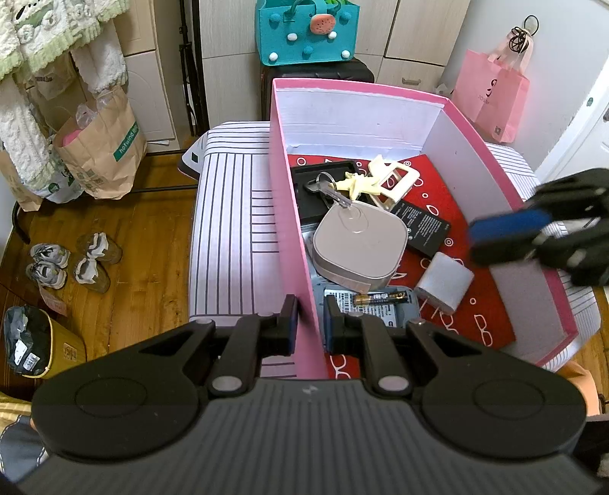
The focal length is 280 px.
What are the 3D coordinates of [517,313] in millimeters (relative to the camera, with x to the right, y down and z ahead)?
(194, 72, 201)

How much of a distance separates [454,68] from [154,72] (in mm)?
1284

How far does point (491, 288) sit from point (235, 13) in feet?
3.188

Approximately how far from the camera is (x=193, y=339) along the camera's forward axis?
7.6cm

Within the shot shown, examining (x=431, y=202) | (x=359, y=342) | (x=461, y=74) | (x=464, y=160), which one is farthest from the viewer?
(x=461, y=74)

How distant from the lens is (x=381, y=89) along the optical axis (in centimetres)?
26.4

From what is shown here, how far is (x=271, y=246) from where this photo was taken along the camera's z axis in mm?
259

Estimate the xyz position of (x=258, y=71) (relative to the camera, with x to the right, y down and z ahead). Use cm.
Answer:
(-17.5, -58.4, 87.6)

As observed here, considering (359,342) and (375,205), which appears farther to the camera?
(375,205)

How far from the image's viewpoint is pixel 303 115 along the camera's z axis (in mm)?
279

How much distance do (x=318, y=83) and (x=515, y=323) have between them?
30.0 cm

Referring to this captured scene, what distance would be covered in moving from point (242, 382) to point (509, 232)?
0.535 ft

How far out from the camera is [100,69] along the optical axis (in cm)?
66.3

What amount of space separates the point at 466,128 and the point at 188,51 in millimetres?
1122

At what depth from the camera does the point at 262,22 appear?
0.598 meters

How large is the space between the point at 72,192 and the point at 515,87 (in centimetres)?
163.3

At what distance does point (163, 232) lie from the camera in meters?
1.000

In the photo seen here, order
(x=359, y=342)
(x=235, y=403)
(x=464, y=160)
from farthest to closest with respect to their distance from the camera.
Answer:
(x=464, y=160) > (x=359, y=342) > (x=235, y=403)

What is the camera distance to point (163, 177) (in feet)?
3.754

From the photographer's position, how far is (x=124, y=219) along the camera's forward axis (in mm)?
1011

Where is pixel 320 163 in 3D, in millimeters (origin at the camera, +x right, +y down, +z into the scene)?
(13, -74, 284)
